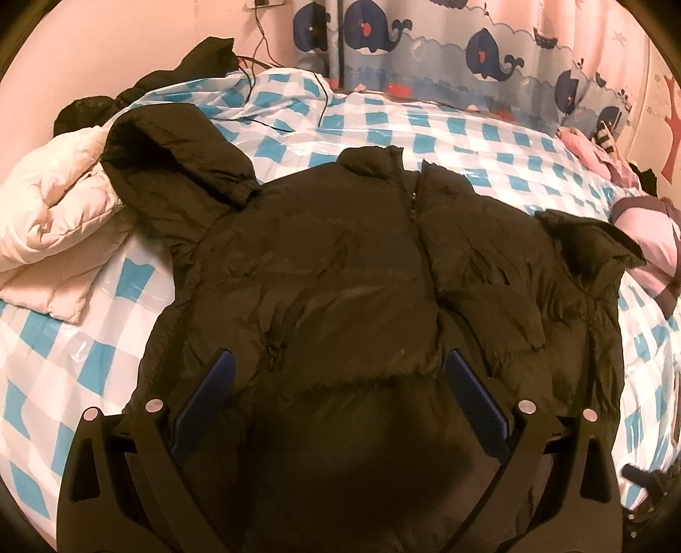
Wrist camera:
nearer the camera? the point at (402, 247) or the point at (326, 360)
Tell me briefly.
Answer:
That would be the point at (326, 360).
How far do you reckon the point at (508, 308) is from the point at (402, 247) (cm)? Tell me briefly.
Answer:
It's about 13.8 cm.
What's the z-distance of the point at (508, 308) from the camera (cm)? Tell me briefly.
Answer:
I'd say 18.7 cm.
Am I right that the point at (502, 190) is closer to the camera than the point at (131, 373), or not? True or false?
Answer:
False.
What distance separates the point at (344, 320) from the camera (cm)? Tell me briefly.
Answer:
20.3 cm from the camera.
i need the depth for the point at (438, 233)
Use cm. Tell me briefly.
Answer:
Maybe 33.0 cm.
